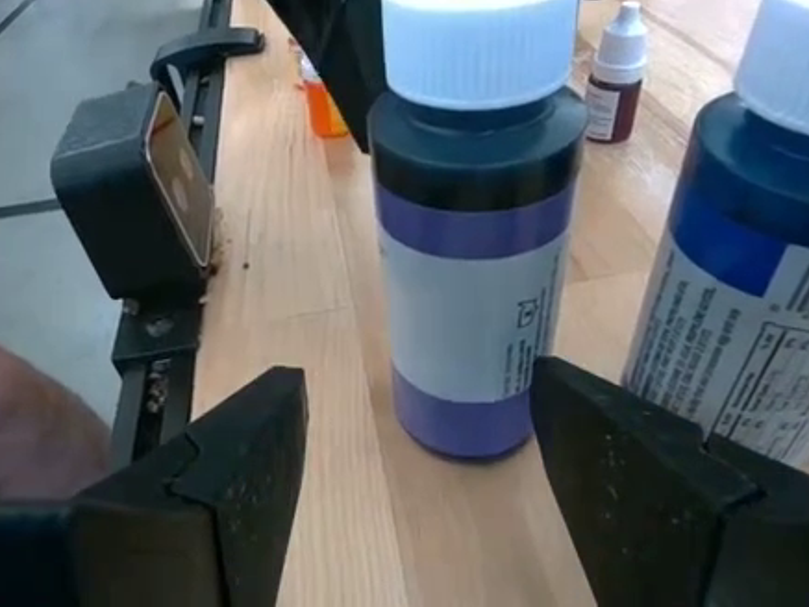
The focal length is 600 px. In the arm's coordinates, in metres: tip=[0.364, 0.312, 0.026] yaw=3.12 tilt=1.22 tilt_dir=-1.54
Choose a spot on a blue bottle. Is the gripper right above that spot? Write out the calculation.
Blue bottle: pixel (806, 219)
Where the gripper would land: (434, 469)
Error right in the image ≈ 0.049 m
Error up in the image ≈ -0.010 m, ignoring height (the point only appears above the landing spot because of the viewpoint)
Image right, in the arm's axes = (cos(yaw), sin(yaw)) = (cos(3.12), sin(3.12)) = (-1.000, 0.022)
Image up, in the arm's axes = (-sin(yaw), cos(yaw)) = (-0.022, -1.000)
Move = error right · image right + error up · image up = 0.049 · (-1.000, 0.022) + (-0.010) · (-0.022, -1.000) = (-0.049, 0.011) m
New position = tip + move = (0.364, 0.312) + (-0.049, 0.011) = (0.315, 0.323) m
Length of the move = √((-0.049)² + 0.011²) = 0.050 m
Lined up (within 0.02 m)? 0.050 ≥ 0.02, so no
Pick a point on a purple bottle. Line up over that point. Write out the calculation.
Purple bottle: pixel (474, 200)
Where the gripper would land: (434, 469)
Error right in the image ≈ 0.010 m
Error up in the image ≈ 0.003 m
Image right, in the arm's axes = (cos(yaw), sin(yaw)) = (cos(3.12), sin(3.12)) = (-1.000, 0.022)
Image up, in the arm's axes = (-sin(yaw), cos(yaw)) = (-0.022, -1.000)
Move = error right · image right + error up · image up = 0.010 · (-1.000, 0.022) + 0.003 · (-0.022, -1.000) = (-0.010, -0.003) m
New position = tip + move = (0.364, 0.312) + (-0.010, -0.003) = (0.354, 0.309) m
Length of the move = √((-0.010)² + (-0.003)²) = 0.010 m
Lined up to begin with (within 0.02 m)? 0.010 < 0.02, so yes
